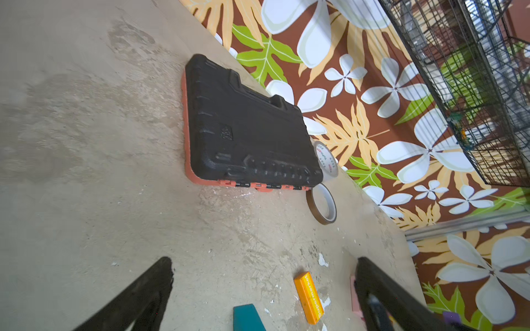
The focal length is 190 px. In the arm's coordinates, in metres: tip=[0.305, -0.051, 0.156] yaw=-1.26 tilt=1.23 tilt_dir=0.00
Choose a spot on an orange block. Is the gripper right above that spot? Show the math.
Orange block: pixel (313, 311)
Spot straight below the gripper: (164, 293)
Error right in the image ~ 0.209 m
Error up in the image ~ -0.014 m
Image right, in the arm's axes = (cos(yaw), sin(yaw)) = (cos(-1.26), sin(-1.26)) = (0.306, -0.952)
Image up, in the arm's axes = (-sin(yaw), cos(yaw)) = (0.952, 0.306)
Move = error right * image right + error up * image up = 0.209 * (0.306, -0.952) + (-0.014) * (0.952, 0.306) = (0.051, -0.203) m
Goal = tip + move = (0.305, -0.051) + (0.051, -0.203) = (0.356, -0.254) m
Distance to move = sqrt(0.051**2 + (-0.203)**2) = 0.209 m
Lined up (within 0.02 m)? 0.209 >= 0.02, so no
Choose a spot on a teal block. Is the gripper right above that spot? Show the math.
Teal block: pixel (247, 317)
Spot straight below the gripper: (164, 293)
Error right in the image ~ 0.092 m
Error up in the image ~ -0.020 m
Image right, in the arm's axes = (cos(yaw), sin(yaw)) = (cos(-1.26), sin(-1.26)) = (0.306, -0.952)
Image up, in the arm's axes = (-sin(yaw), cos(yaw)) = (0.952, 0.306)
Move = error right * image right + error up * image up = 0.092 * (0.306, -0.952) + (-0.020) * (0.952, 0.306) = (0.009, -0.094) m
Goal = tip + move = (0.305, -0.051) + (0.009, -0.094) = (0.314, -0.145) m
Distance to move = sqrt(0.009**2 + (-0.094)**2) = 0.094 m
Lined up (within 0.02 m)? 0.094 >= 0.02, so no
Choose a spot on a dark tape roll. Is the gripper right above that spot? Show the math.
Dark tape roll: pixel (328, 218)
Spot straight below the gripper: (164, 293)
Error right in the image ~ 0.313 m
Error up in the image ~ 0.143 m
Image right, in the arm's axes = (cos(yaw), sin(yaw)) = (cos(-1.26), sin(-1.26)) = (0.306, -0.952)
Image up, in the arm's axes = (-sin(yaw), cos(yaw)) = (0.952, 0.306)
Move = error right * image right + error up * image up = 0.313 * (0.306, -0.952) + 0.143 * (0.952, 0.306) = (0.232, -0.254) m
Goal = tip + move = (0.305, -0.051) + (0.232, -0.254) = (0.537, -0.305) m
Distance to move = sqrt(0.232**2 + (-0.254)**2) = 0.344 m
Lined up (within 0.02 m)? 0.344 >= 0.02, so no
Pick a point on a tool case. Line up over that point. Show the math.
Tool case: pixel (249, 147)
Spot straight below the gripper: (164, 293)
Error right in the image ~ 0.049 m
Error up in the image ~ 0.163 m
Image right, in the arm's axes = (cos(yaw), sin(yaw)) = (cos(-1.26), sin(-1.26)) = (0.306, -0.952)
Image up, in the arm's axes = (-sin(yaw), cos(yaw)) = (0.952, 0.306)
Move = error right * image right + error up * image up = 0.049 * (0.306, -0.952) + 0.163 * (0.952, 0.306) = (0.170, 0.003) m
Goal = tip + move = (0.305, -0.051) + (0.170, 0.003) = (0.475, -0.048) m
Distance to move = sqrt(0.170**2 + 0.003**2) = 0.170 m
Lined up before moving (within 0.02 m)? 0.170 >= 0.02, so no
